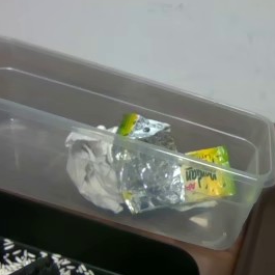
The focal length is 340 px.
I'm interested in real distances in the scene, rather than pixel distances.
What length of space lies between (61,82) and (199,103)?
15.9cm

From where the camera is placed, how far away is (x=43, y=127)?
0.973ft

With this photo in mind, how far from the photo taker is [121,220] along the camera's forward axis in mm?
326

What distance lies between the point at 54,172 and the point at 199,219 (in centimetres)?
13.6

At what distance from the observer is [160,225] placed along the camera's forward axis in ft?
1.04

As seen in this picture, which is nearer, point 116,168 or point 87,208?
point 116,168

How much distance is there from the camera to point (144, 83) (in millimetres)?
390

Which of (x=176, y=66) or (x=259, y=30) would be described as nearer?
(x=259, y=30)

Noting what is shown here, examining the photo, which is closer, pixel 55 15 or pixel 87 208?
pixel 87 208

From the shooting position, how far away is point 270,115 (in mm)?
588

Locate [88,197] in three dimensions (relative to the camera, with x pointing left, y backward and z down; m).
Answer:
(0.042, -0.322, 0.055)

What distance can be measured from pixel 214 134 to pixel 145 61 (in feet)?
0.95

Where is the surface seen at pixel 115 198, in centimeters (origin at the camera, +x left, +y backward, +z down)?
(1.8, -31.5, 5.6)

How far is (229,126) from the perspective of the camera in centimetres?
37.1

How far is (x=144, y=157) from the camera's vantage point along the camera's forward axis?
0.912 feet

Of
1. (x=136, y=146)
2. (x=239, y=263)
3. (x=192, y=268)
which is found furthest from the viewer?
(x=239, y=263)

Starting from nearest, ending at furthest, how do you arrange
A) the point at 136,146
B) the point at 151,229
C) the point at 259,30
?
1. the point at 136,146
2. the point at 151,229
3. the point at 259,30

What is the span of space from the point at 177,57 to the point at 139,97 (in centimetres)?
24.0

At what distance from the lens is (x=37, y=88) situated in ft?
1.42

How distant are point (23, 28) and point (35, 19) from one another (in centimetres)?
3.4

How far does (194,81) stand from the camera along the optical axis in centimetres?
61.2

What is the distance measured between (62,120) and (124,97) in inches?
5.11

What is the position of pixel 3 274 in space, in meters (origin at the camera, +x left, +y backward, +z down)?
(0.096, -0.269, 0.101)
